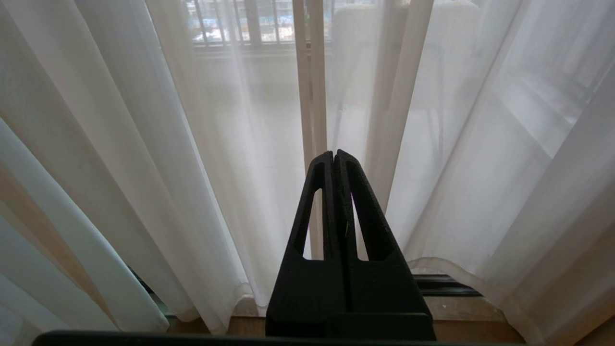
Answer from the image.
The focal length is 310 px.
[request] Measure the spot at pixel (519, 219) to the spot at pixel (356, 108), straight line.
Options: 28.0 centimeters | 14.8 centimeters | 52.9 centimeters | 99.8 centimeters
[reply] 52.9 centimeters
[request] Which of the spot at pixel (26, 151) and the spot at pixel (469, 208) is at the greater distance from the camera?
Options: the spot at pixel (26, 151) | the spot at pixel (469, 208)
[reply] the spot at pixel (469, 208)
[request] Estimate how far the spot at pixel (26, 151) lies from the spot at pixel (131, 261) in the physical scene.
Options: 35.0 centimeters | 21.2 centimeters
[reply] 35.0 centimeters
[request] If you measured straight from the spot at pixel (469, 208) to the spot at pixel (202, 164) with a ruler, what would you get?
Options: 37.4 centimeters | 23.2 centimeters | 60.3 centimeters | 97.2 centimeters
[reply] 60.3 centimeters
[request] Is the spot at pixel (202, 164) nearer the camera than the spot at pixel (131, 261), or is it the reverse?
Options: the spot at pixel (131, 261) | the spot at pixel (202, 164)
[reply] the spot at pixel (202, 164)
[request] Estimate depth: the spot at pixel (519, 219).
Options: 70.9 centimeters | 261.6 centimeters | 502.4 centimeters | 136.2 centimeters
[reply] 70.9 centimeters
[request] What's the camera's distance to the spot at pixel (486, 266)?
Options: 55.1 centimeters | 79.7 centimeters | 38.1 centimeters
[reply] 79.7 centimeters
